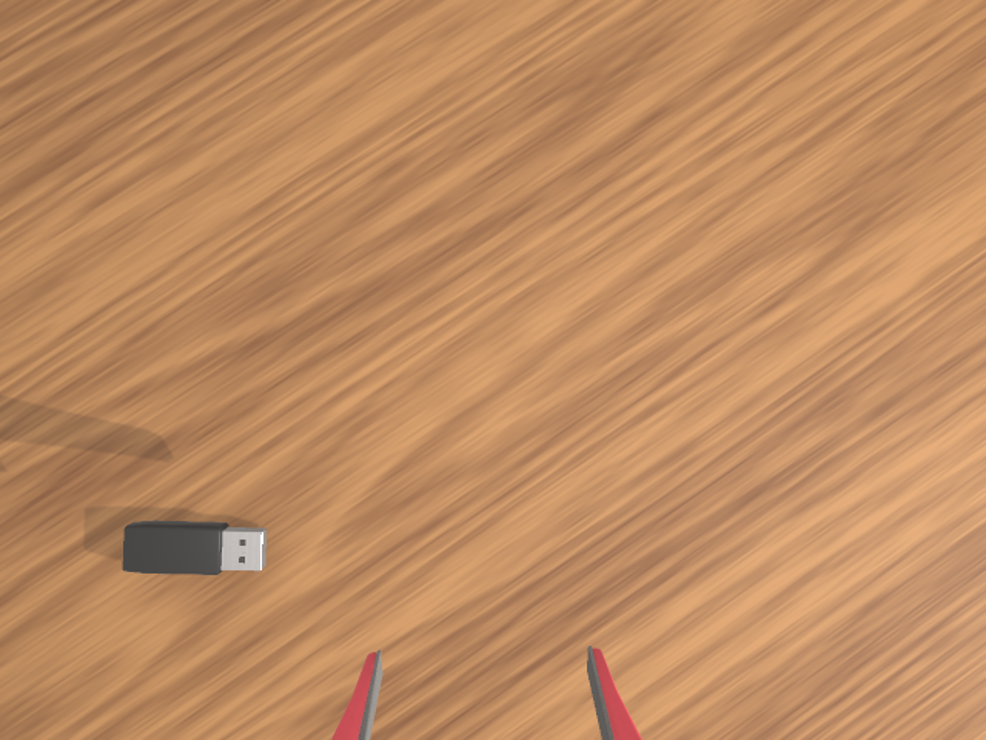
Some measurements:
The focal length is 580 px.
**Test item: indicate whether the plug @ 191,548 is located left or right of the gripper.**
left

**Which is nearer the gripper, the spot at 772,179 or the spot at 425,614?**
the spot at 425,614

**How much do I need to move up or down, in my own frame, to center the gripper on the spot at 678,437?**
0.024 m up

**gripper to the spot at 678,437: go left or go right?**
right

